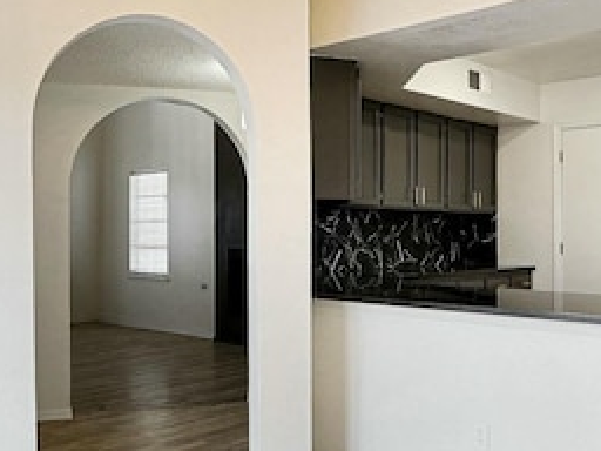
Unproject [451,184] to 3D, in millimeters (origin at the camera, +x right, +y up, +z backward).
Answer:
(1207, 331, -6065)

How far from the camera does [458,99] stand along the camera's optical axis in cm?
547

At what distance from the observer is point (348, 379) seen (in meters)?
3.88

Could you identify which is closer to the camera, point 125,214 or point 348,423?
point 348,423

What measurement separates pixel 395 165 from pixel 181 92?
169 cm

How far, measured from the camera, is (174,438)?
4492 mm

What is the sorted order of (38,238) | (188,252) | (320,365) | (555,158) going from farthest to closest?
(188,252) → (555,158) → (38,238) → (320,365)

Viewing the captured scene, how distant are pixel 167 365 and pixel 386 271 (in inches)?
99.6

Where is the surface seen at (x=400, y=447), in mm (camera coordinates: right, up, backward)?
(476, -1080, -3628)

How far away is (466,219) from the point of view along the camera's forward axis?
6.59 meters

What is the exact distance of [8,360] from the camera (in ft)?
9.64

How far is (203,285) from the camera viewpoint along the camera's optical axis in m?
8.76

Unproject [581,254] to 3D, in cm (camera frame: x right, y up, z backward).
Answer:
(234, -25, -638)

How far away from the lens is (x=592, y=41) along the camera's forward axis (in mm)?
5049

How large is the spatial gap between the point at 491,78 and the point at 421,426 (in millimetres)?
3247

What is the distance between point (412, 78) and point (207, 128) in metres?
4.42

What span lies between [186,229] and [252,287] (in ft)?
18.8

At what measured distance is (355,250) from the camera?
5.30m

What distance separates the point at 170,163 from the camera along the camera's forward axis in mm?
9334

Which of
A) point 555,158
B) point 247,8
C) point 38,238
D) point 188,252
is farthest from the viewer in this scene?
point 188,252

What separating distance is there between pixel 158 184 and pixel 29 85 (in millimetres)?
6578

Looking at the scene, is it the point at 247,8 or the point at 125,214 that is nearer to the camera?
the point at 247,8

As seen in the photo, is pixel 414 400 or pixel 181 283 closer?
pixel 414 400
